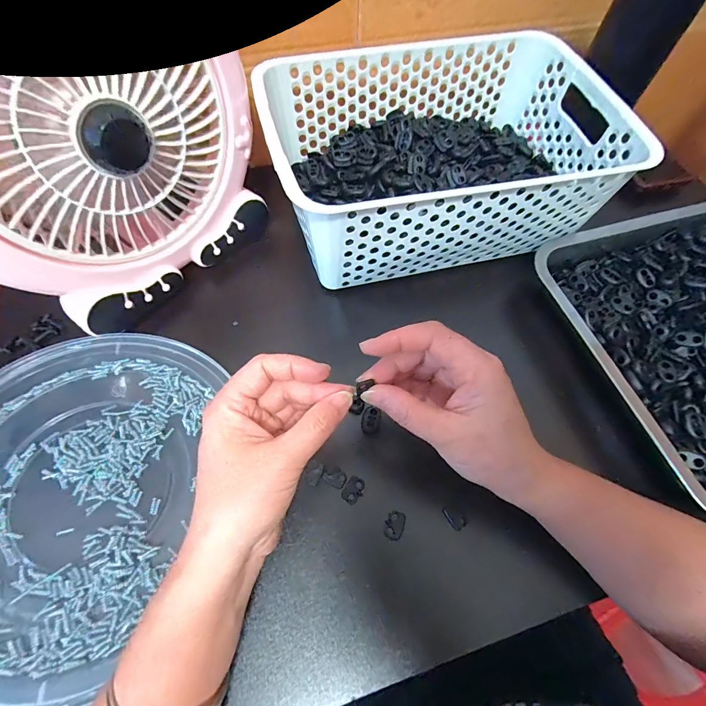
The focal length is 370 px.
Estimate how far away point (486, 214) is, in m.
0.312
